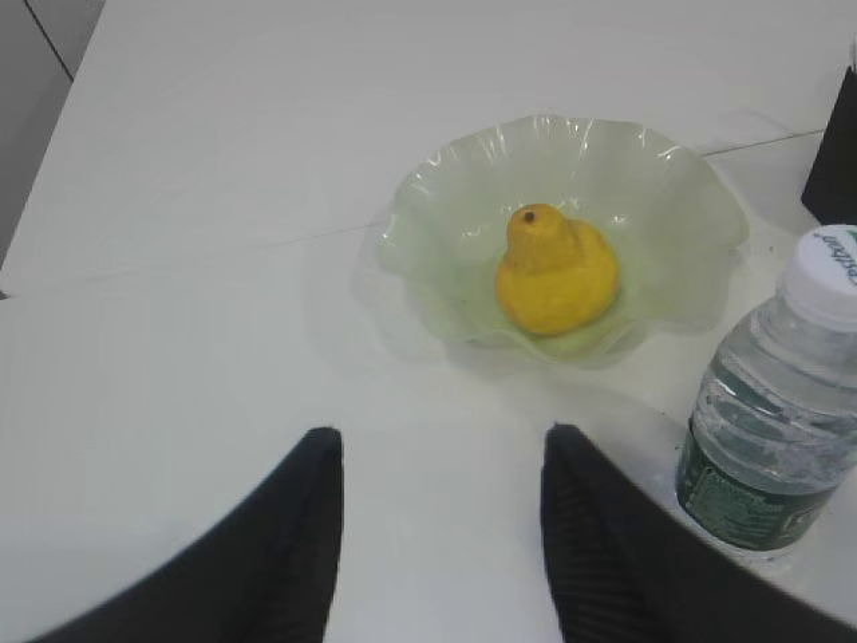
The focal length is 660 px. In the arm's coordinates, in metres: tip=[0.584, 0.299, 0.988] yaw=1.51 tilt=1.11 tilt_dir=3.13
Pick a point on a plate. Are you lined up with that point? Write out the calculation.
Plate: pixel (443, 201)
Where the gripper would land, going straight down: below the image
Gap right in the image ≈ -0.014 m
Gap up in the image ≈ 0.308 m
Image right, in the arm's axes = (cos(yaw), sin(yaw)) = (cos(1.51), sin(1.51)) = (0.061, 0.998)
Image up, in the arm's axes = (-sin(yaw), cos(yaw)) = (-0.998, 0.061)
Move = gap right · image right + gap up · image up = -0.014 · (0.061, 0.998) + 0.308 · (-0.998, 0.061) = (-0.308, 0.005) m
Goal = tip + move = (0.584, 0.299) + (-0.308, 0.005) = (0.276, 0.304) m
Distance to move = √((-0.308)² + 0.005²) = 0.308 m
Lined up (within 0.02 m)? 0.308 ≥ 0.02, so no
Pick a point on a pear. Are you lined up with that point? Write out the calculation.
Pear: pixel (557, 272)
Where the gripper would land, going straight down: below the image
Gap right in the image ≈ 0.052 m
Gap up in the image ≈ 0.208 m
Image right, in the arm's axes = (cos(yaw), sin(yaw)) = (cos(1.51), sin(1.51)) = (0.061, 0.998)
Image up, in the arm's axes = (-sin(yaw), cos(yaw)) = (-0.998, 0.061)
Move = gap right · image right + gap up · image up = 0.052 · (0.061, 0.998) + 0.208 · (-0.998, 0.061) = (-0.204, 0.065) m
Goal = tip + move = (0.584, 0.299) + (-0.204, 0.065) = (0.380, 0.364) m
Distance to move = √((-0.204)² + 0.065²) = 0.214 m
Lined up (within 0.02 m)? 0.214 ≥ 0.02, so no
